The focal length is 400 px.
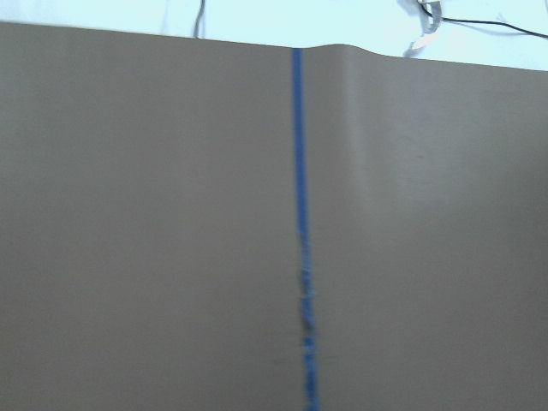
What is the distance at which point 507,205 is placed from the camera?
0.40 m

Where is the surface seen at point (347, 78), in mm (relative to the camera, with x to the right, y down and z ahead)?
(81, -144, 441)

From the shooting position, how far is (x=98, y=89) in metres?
0.44

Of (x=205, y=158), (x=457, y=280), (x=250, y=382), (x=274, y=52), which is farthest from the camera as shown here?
(x=274, y=52)

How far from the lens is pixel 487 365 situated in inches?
13.89

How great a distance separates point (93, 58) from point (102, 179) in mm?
148

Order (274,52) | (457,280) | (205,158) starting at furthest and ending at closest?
(274,52) > (205,158) > (457,280)

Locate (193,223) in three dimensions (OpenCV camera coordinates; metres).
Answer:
(-0.080, 0.015, 0.392)

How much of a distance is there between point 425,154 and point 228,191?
8.16 inches

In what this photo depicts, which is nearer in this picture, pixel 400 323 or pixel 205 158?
pixel 400 323

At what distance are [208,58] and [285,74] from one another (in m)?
0.09

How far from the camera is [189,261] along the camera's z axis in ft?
1.25

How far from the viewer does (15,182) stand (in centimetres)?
40.4

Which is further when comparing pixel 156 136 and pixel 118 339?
pixel 156 136

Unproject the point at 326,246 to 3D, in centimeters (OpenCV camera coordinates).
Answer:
(5.0, 3.7, 38.5)

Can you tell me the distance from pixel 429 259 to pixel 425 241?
0.058 ft

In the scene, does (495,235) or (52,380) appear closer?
(52,380)

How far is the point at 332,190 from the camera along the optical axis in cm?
40.2

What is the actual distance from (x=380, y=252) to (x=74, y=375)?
0.985 feet

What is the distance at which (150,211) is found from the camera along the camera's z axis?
0.40 m

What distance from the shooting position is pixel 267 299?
1.215ft

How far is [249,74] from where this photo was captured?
442 mm

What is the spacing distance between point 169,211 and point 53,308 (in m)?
0.14
